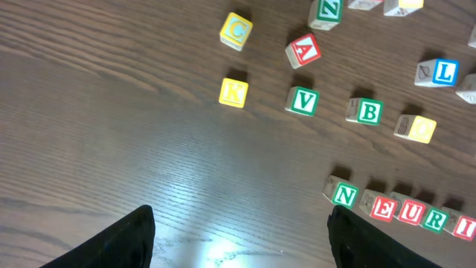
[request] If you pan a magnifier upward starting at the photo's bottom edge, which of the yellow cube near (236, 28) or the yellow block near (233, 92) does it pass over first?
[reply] The yellow block.
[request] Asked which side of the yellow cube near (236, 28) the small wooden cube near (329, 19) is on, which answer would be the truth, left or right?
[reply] Right.
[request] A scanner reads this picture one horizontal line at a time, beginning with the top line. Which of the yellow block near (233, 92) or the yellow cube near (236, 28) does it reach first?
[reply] The yellow cube.
